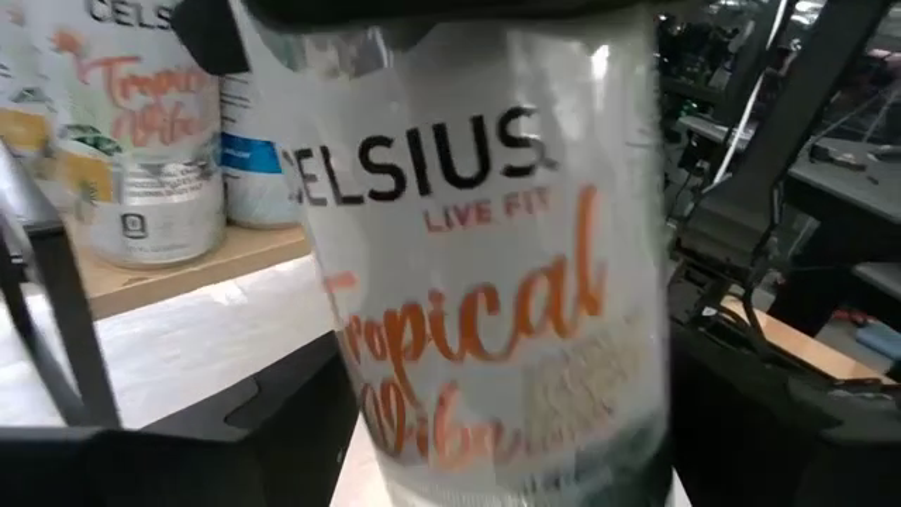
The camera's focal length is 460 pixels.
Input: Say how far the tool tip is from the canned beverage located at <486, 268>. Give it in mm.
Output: The distance from the fingertips to the canned beverage located at <486, 268> is 56 millimeters.
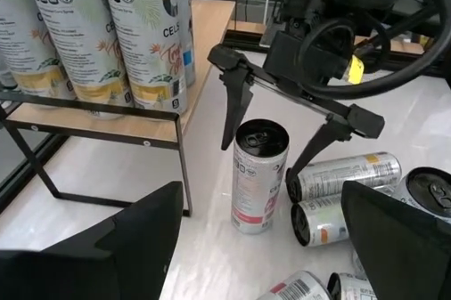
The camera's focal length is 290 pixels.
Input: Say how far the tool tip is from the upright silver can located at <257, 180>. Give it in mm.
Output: The distance from the fingertips to the upright silver can located at <257, 180> is 190 millimeters.
